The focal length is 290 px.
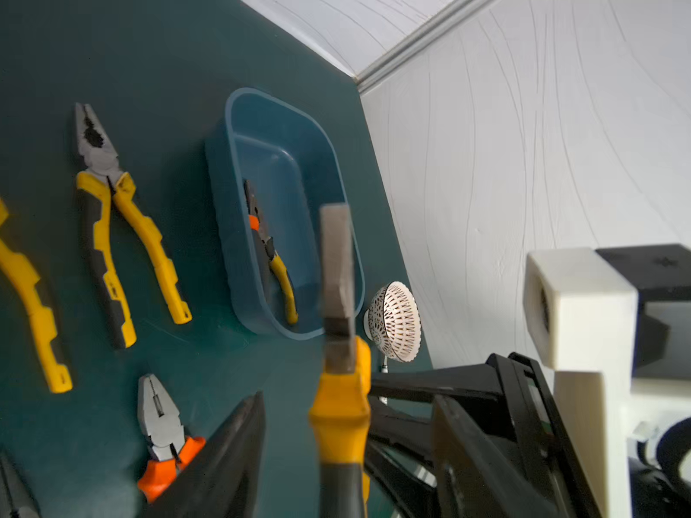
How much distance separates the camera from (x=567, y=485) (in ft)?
0.376

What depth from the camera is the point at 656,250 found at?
97mm

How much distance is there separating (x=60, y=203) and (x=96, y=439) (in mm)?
154

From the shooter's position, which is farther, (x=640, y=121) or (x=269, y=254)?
(x=640, y=121)

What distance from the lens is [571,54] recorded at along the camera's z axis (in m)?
0.470

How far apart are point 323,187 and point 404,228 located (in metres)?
0.327

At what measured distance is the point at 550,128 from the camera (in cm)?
49.5

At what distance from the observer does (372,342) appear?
467 millimetres

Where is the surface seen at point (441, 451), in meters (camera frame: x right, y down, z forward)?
(0.030, 0.055, 0.091)

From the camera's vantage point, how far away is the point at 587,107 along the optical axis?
46.5 centimetres

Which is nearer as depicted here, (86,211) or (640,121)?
(86,211)

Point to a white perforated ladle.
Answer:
[392, 320]

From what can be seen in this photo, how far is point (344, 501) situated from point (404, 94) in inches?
27.48

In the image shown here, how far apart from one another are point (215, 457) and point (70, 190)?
0.786 ft

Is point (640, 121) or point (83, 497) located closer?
point (83, 497)

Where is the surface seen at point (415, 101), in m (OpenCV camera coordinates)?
(0.154, -0.323, 0.625)

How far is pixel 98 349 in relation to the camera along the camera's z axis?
0.683 feet

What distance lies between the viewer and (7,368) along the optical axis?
0.175 meters
